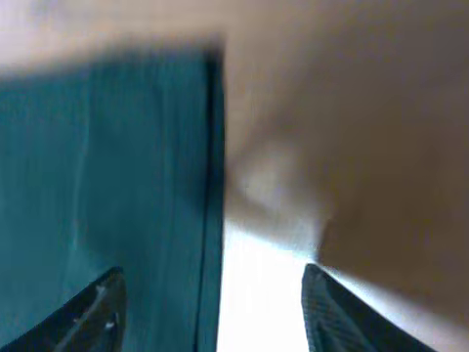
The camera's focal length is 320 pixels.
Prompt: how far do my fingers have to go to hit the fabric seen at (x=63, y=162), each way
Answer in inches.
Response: Left by 2.8 in, then up by 0.5 in, then forward by 2.8 in

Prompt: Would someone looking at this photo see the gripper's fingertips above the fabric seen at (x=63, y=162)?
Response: No

